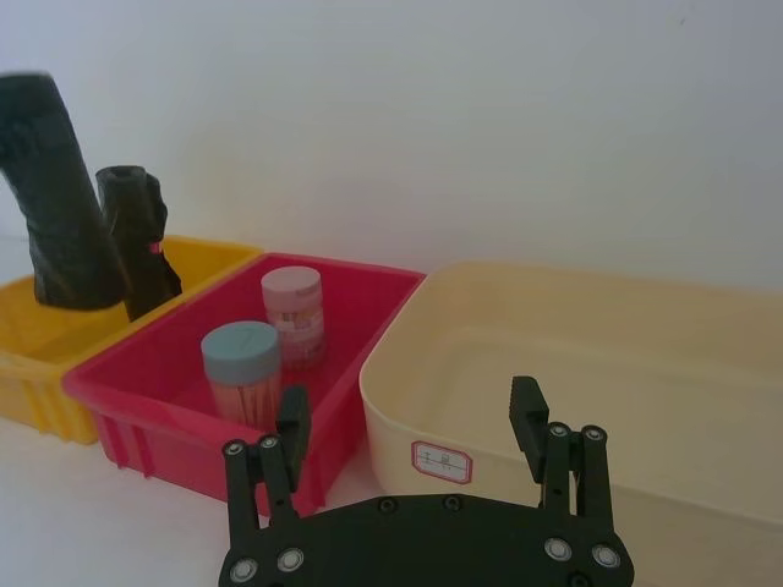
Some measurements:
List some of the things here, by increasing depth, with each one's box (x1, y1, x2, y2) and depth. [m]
- pink jar: [201, 320, 281, 430], 0.297 m
- black plastic bag roll: [0, 73, 126, 309], 0.333 m
- red plastic bin: [64, 254, 423, 515], 0.361 m
- pink jar: [261, 265, 324, 368], 0.389 m
- beige plastic bin: [361, 263, 783, 587], 0.412 m
- black plastic bag roll: [97, 166, 182, 320], 0.422 m
- yellow plastic bin: [0, 236, 262, 444], 0.454 m

